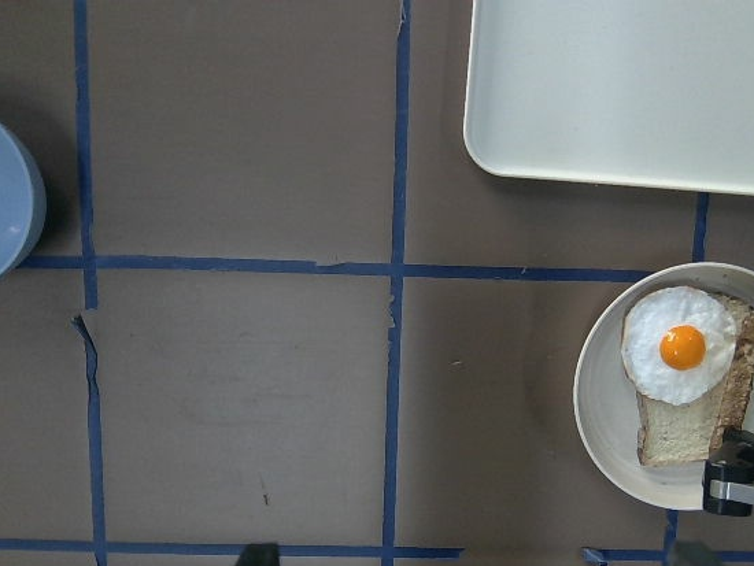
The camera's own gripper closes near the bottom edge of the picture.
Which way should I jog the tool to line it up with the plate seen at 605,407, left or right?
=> Right.
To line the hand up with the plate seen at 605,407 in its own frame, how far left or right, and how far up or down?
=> 5.4in to the right, 1.8in down.
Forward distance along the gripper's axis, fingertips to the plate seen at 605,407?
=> 14.0in.
